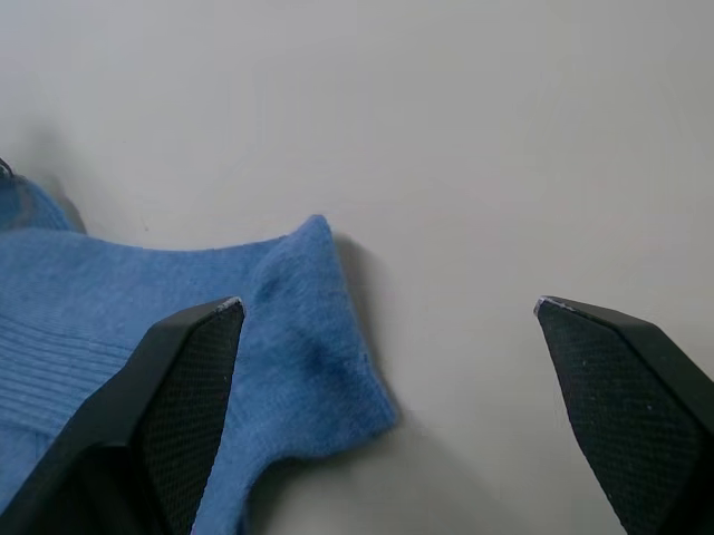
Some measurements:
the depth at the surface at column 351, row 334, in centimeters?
11.8 cm
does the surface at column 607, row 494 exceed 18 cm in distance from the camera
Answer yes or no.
no
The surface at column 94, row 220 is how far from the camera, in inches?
8.0 in
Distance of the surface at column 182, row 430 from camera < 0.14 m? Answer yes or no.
yes
